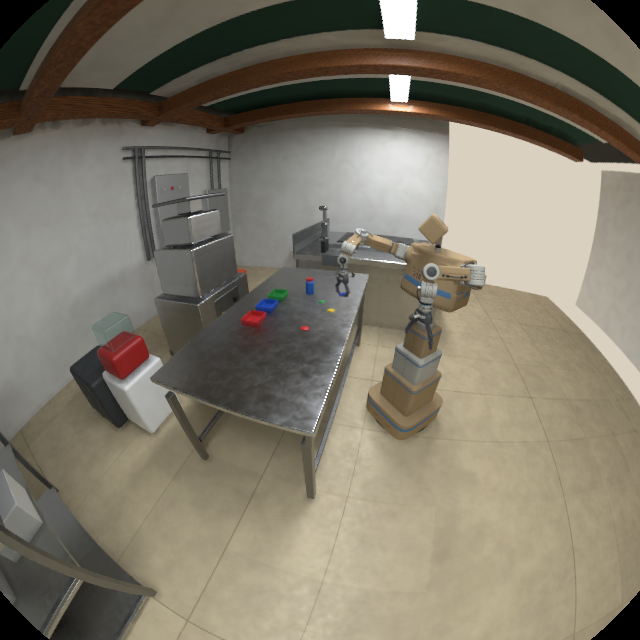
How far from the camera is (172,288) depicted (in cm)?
227.1

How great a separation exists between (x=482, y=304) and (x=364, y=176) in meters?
3.15

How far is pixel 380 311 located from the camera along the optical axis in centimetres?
312.2

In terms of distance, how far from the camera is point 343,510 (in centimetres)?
127.5

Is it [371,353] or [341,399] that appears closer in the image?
[341,399]

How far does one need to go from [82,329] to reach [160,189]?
92.04 inches

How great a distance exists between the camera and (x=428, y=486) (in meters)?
1.37

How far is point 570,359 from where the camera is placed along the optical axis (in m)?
2.36

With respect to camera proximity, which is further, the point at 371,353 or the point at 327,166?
the point at 327,166

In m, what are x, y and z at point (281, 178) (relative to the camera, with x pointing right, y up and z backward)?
(-0.768, 2.822, -4.462)

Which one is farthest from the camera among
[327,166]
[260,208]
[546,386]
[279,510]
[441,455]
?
[260,208]

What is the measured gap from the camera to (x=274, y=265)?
17.889 feet

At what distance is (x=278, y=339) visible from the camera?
147.3cm

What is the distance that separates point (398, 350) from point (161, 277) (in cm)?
235.7

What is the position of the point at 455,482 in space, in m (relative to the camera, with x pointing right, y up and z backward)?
(0.963, -1.154, -1.355)

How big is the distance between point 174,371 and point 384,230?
430.7cm

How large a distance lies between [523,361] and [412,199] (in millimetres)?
3264

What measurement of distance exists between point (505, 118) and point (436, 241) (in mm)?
3624

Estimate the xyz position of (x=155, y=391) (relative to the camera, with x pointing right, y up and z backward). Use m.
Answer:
(-1.349, -0.586, -1.712)

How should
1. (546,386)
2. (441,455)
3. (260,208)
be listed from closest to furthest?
(441,455) < (546,386) < (260,208)

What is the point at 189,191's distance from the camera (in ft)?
12.20

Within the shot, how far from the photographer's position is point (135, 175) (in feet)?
8.23

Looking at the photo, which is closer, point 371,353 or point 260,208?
point 371,353
